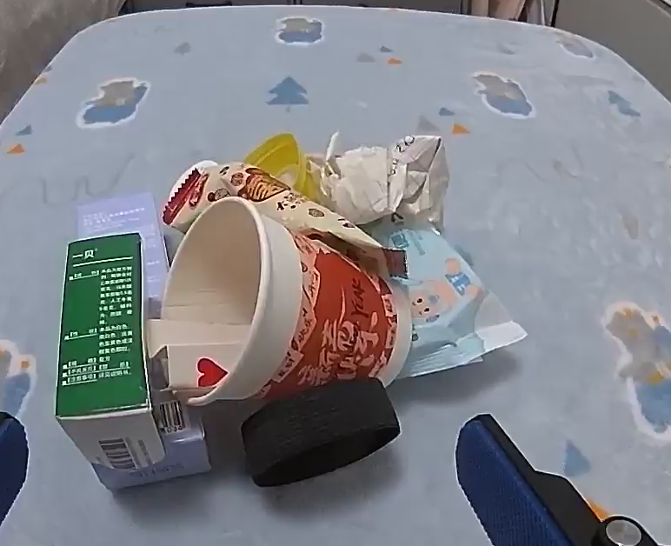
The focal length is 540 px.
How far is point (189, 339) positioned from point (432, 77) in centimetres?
38.0

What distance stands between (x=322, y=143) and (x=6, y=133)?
0.261 m

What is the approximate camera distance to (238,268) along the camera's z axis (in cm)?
20.8

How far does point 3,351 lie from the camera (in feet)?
0.745

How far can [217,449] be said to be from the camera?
0.682 ft

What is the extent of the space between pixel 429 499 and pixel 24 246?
261mm

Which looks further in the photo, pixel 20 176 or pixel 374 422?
pixel 20 176

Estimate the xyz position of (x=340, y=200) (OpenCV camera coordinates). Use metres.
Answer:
(0.003, -0.034, 0.250)

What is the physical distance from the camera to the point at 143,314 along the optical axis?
0.174m

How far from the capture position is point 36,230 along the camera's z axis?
29.0 centimetres

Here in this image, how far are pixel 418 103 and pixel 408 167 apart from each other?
7.77 inches

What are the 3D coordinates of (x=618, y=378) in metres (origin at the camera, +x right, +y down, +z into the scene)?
(0.149, 0.054, 0.247)

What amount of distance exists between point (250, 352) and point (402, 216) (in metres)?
0.127

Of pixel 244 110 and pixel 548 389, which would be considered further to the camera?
pixel 244 110

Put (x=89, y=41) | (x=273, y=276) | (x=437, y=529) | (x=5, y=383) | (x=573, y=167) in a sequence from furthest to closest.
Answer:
(x=89, y=41)
(x=573, y=167)
(x=5, y=383)
(x=437, y=529)
(x=273, y=276)

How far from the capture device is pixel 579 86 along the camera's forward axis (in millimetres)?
498

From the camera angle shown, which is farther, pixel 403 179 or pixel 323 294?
pixel 403 179

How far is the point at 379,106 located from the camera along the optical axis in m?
0.420

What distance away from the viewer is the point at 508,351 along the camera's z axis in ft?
0.838

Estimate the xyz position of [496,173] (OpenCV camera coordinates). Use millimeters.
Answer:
(116, -69, 364)

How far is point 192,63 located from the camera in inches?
18.30

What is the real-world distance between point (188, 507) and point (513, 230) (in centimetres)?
24.4

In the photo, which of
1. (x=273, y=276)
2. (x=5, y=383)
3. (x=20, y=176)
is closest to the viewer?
(x=273, y=276)
